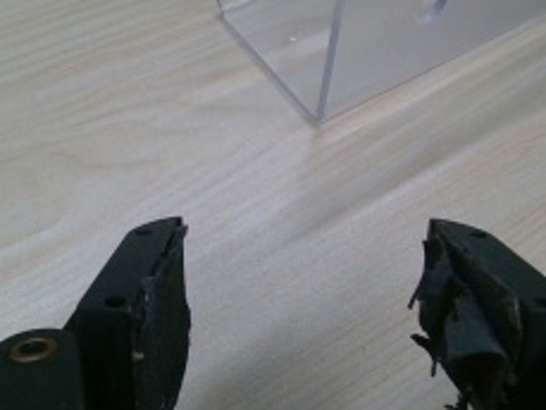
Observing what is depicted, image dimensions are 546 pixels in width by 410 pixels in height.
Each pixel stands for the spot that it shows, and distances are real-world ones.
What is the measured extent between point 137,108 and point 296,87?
5.9 cm

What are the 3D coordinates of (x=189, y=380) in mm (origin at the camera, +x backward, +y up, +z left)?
(-138, -48, 23)

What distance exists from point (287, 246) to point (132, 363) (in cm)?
9.4

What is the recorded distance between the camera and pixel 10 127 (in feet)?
0.60

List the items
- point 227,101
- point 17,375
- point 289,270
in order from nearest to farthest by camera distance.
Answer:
1. point 17,375
2. point 289,270
3. point 227,101

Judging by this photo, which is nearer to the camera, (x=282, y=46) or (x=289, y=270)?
(x=289, y=270)

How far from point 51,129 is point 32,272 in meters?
0.06

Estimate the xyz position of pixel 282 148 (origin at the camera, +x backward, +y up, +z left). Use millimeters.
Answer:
(-181, 19, -3)

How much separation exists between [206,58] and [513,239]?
0.422 ft

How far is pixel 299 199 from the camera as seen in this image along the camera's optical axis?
0.17m

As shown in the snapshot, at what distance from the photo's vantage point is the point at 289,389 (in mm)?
138

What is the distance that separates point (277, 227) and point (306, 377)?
0.05 meters

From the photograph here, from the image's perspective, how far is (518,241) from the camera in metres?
0.17

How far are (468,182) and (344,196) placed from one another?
43 millimetres

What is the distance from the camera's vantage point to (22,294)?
15.0cm

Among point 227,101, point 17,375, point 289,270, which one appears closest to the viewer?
point 17,375

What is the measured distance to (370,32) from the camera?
16.3 centimetres

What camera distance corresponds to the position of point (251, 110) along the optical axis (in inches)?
7.47

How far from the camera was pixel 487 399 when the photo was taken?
0.262ft

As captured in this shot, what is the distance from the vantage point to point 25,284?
15.1 centimetres

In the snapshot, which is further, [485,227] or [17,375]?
[485,227]

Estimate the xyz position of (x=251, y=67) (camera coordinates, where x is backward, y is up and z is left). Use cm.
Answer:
(-20.1, 5.2, 0.8)

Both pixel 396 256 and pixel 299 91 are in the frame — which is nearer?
pixel 396 256
